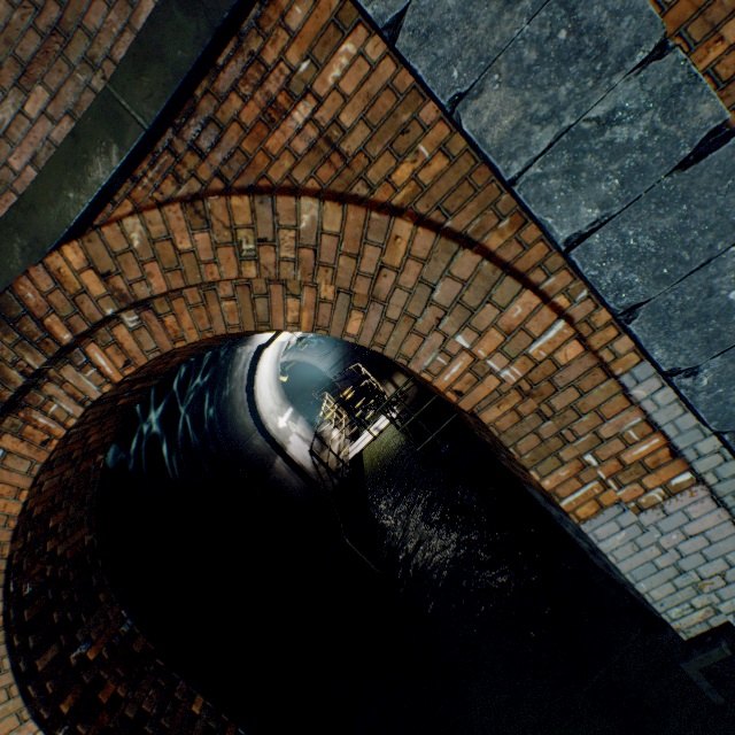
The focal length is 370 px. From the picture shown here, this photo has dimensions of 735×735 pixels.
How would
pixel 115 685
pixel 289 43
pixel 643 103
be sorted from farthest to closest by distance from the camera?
pixel 115 685
pixel 289 43
pixel 643 103

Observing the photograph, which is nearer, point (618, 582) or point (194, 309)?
point (194, 309)

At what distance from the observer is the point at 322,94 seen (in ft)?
5.77

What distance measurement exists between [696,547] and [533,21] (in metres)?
2.63

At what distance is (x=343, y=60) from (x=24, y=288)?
6.48 feet

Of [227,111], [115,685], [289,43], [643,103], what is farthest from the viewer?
[115,685]

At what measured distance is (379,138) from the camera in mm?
1772

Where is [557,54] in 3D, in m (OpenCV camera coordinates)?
(0.72, -1.18, 1.38)

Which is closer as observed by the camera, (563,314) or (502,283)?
(502,283)

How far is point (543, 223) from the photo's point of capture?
1.59m

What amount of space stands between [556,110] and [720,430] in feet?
5.29

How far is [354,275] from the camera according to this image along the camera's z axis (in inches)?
72.5

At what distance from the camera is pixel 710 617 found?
2.29 m

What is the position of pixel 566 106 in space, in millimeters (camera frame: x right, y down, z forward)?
(776, -1017, 1431)

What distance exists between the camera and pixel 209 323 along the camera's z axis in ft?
6.91

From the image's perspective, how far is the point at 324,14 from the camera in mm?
1655

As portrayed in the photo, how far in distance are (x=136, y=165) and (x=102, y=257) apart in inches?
20.1

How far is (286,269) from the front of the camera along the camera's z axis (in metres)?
1.87

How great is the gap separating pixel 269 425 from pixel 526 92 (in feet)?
34.4

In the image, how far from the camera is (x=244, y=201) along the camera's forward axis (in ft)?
5.88

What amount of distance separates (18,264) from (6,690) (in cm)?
246

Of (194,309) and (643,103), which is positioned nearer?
(643,103)

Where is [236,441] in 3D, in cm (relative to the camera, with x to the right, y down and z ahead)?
(-295, 166, 823)
